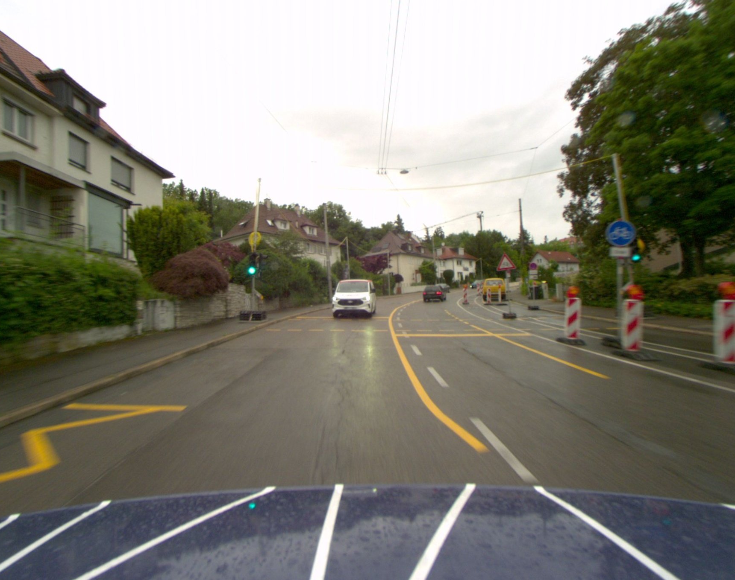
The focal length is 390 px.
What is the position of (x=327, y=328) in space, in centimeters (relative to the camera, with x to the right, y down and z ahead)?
(-166, 152, 1534)

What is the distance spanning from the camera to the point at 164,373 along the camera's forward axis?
741 centimetres

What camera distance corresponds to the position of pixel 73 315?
825 centimetres

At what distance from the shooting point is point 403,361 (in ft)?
28.7

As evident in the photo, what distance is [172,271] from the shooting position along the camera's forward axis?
13887 millimetres

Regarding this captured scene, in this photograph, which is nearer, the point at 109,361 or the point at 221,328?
the point at 109,361

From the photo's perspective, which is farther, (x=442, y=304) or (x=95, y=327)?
(x=442, y=304)

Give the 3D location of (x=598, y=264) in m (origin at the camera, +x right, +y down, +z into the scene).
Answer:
(12.98, -1.42, 23.15)

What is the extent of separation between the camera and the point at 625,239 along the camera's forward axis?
944 cm

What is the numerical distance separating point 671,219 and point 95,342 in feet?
66.7

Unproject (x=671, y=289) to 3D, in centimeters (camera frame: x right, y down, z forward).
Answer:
(1141, -1, 1568)

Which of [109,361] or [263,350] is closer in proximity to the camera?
[109,361]

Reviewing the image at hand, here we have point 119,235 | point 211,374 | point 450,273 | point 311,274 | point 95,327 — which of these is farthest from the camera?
point 450,273

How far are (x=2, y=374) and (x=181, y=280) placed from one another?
722 cm

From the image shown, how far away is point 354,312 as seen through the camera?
66.2 feet

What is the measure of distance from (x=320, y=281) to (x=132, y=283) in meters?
26.0

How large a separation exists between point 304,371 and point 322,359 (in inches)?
46.3

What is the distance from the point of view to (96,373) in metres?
6.71

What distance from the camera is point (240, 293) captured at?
19.3 m

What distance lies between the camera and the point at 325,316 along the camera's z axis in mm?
20819

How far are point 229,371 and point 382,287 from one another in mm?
46070

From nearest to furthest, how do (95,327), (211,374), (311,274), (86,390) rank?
(86,390) → (211,374) → (95,327) → (311,274)

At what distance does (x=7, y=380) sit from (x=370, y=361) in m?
6.77
